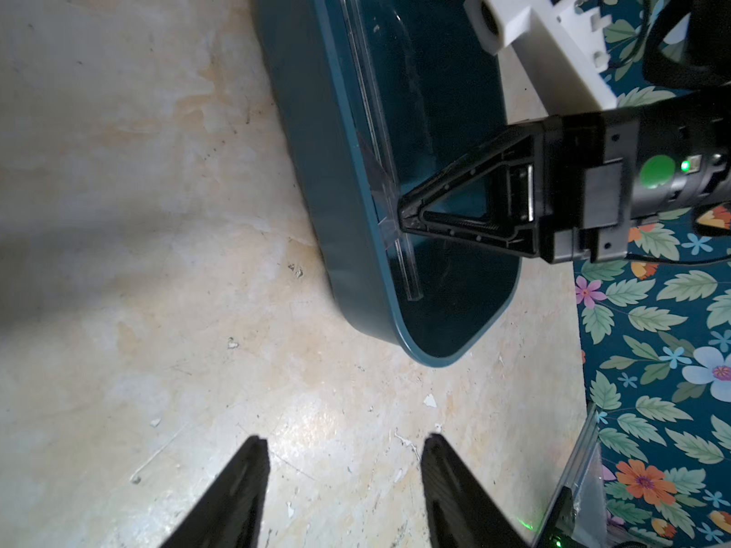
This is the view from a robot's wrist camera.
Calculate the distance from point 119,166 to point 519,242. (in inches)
7.4
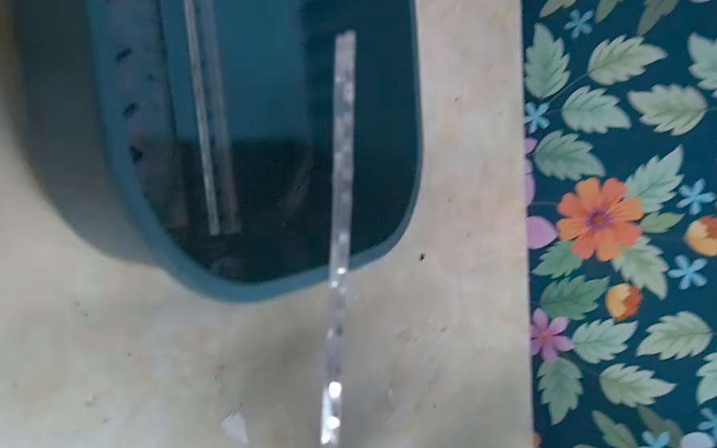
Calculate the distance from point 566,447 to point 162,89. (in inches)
25.4
